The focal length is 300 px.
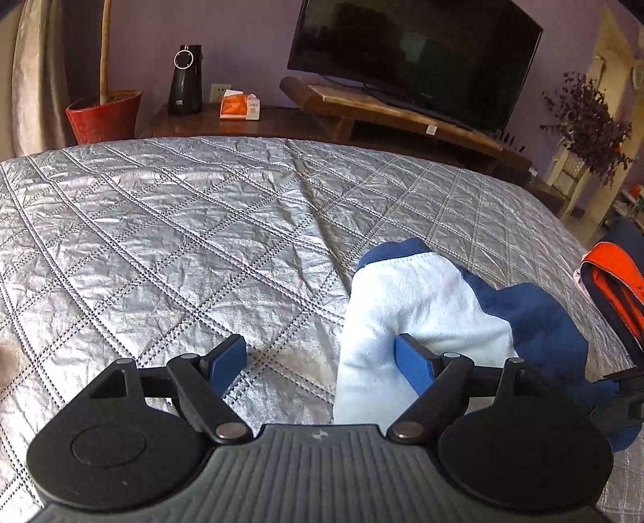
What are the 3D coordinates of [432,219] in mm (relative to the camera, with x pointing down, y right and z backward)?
(-66, 133, -338)

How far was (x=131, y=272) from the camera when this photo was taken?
18.2 cm

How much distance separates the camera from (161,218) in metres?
0.23

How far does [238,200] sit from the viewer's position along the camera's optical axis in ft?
0.91

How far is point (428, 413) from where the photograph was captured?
2.64 inches

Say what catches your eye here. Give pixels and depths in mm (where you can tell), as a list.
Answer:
- red plant pot (102, 117)
- TV (410, 60): 630 mm
- black speaker (185, 81): 583 mm
- silver quilted bed (181, 225): 231 mm
- tissue box (239, 105): 594 mm

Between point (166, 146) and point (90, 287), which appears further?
point (166, 146)

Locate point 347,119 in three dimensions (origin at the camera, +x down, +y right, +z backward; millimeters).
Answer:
(-337, 58, -592)

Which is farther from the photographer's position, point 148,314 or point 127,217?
point 127,217

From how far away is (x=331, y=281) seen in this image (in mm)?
222

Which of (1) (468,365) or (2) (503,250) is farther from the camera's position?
(2) (503,250)

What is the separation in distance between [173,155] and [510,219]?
1.669 feet

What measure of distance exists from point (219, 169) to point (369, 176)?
192mm

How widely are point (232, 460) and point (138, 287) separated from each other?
0.17m

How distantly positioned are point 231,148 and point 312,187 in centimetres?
13.3

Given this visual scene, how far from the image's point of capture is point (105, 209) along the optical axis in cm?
22.5

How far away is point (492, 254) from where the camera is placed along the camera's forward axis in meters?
0.32

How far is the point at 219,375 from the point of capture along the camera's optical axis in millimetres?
107
